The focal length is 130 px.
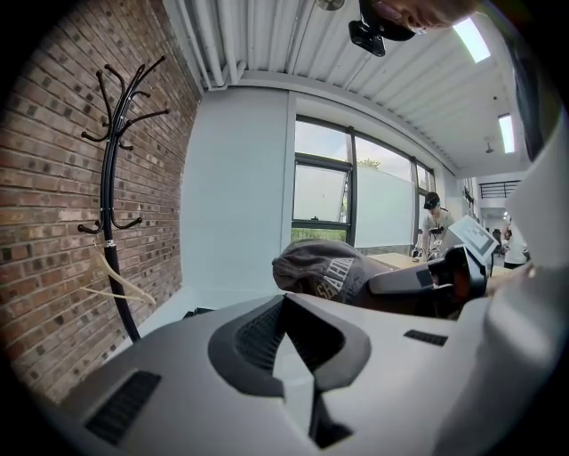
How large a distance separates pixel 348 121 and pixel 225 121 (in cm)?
172.7

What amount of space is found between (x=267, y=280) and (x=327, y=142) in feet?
6.691

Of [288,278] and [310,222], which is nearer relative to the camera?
[288,278]

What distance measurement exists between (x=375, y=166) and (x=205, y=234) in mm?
2664

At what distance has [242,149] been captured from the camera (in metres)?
1.291

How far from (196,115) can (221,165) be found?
79.5cm

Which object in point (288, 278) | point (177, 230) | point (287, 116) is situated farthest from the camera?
point (287, 116)

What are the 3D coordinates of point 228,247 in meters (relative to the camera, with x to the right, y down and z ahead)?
(-0.587, 0.210, 1.341)

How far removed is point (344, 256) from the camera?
194 mm

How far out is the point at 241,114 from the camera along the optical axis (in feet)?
4.107

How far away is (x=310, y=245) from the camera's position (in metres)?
0.226

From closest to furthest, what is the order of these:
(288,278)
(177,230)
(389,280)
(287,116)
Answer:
(389,280) → (288,278) → (177,230) → (287,116)

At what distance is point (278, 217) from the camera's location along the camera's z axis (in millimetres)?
1405

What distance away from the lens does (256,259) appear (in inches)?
54.91

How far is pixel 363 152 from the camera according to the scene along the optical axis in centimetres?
182.7

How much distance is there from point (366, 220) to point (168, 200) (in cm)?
255.1

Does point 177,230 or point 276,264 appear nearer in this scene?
point 276,264

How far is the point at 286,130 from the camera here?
53.32 inches

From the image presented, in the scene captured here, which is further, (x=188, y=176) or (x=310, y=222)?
(x=310, y=222)

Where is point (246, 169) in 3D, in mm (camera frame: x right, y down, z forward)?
(-399, -606, 1316)

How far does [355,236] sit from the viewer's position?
1903 mm

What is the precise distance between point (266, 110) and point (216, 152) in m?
0.781

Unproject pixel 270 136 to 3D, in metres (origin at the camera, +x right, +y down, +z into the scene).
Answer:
(-0.156, -1.015, 1.330)
